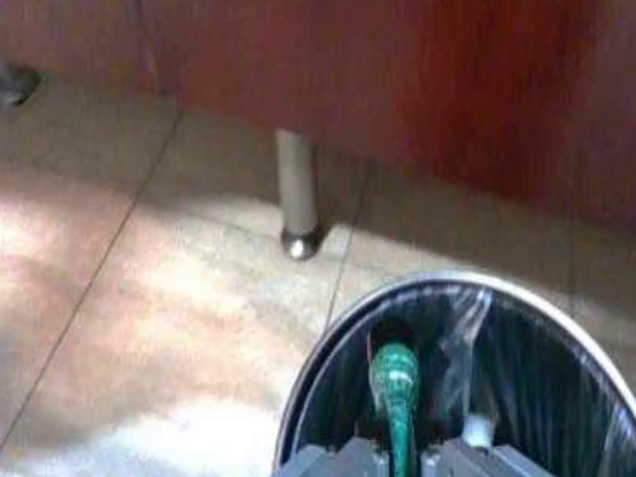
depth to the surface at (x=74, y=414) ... 64 cm
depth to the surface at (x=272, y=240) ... 74 cm
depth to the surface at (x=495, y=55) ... 42 cm
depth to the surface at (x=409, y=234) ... 74 cm
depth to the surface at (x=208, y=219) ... 76 cm
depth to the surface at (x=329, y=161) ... 80 cm
